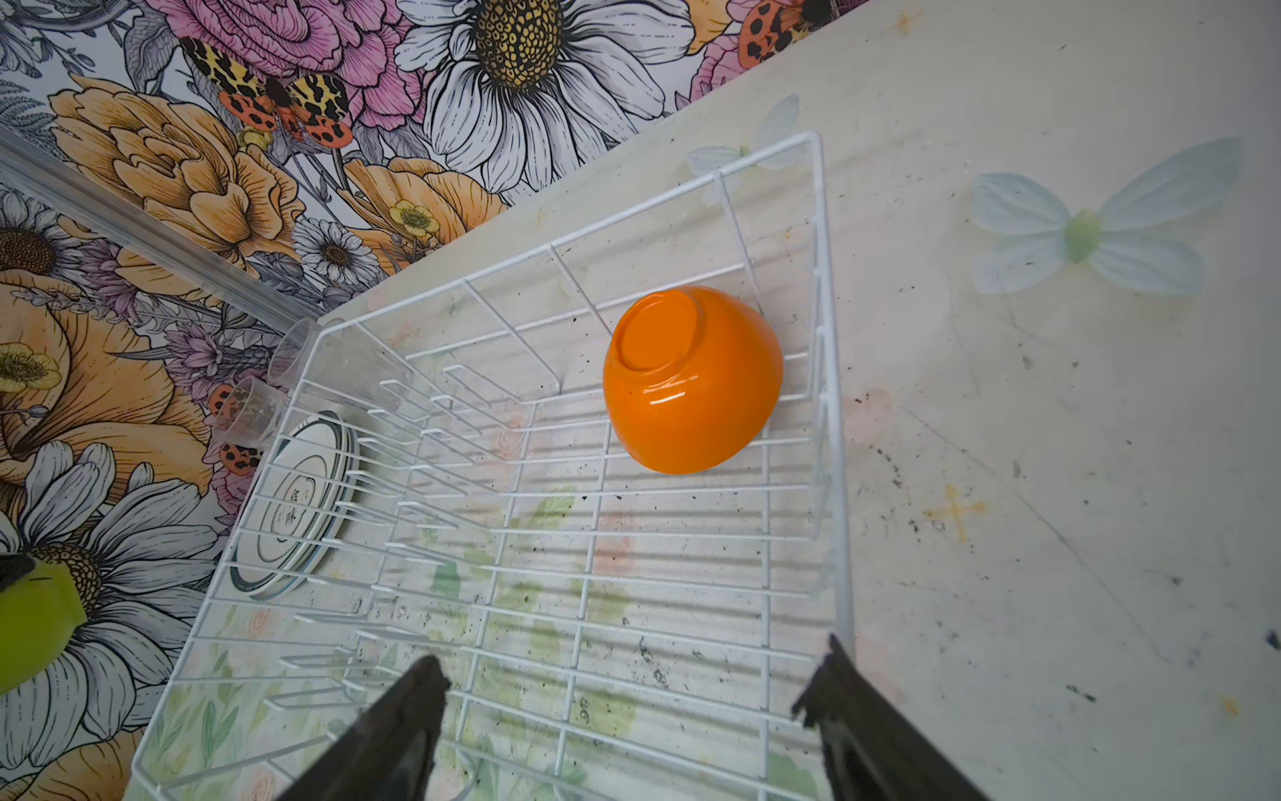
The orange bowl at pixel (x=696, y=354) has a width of 0.10m.
